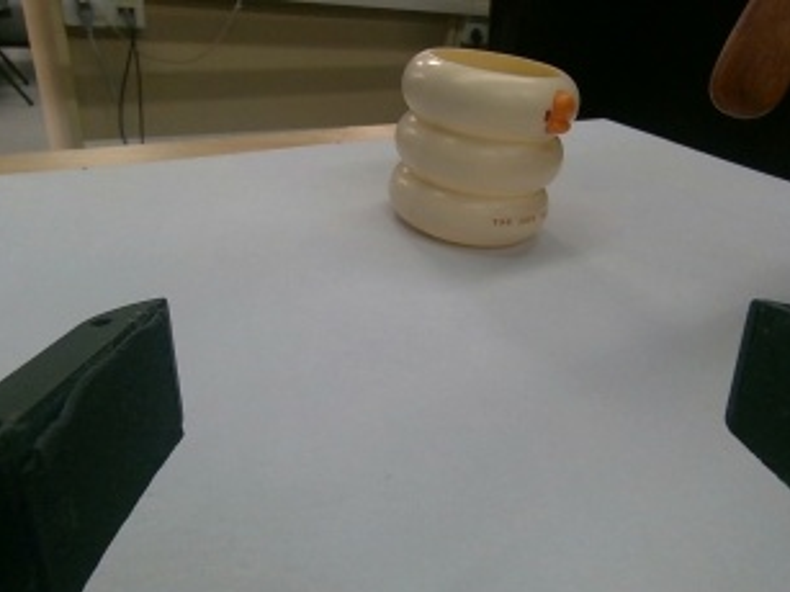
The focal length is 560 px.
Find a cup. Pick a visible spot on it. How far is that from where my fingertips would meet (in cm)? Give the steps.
Where the fingertips would meet: pixel (443, 319), depth ≈ 11.2 cm
Cup: pixel (482, 145), depth ≈ 30.8 cm
Forward = object depth - fingertip depth = 30.8 - 11.2 = 19.6 cm
Right of the fingertips ≈ 3.9 cm
Down from the fingertips ≈ -9.2 cm
Straight-line distance = √(forward² + right² + down²) = √(19.6² + 3.9² + (-9.2)²) = 22.0 cm
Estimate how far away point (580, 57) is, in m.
1.140
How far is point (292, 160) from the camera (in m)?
0.437
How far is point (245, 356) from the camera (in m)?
0.234
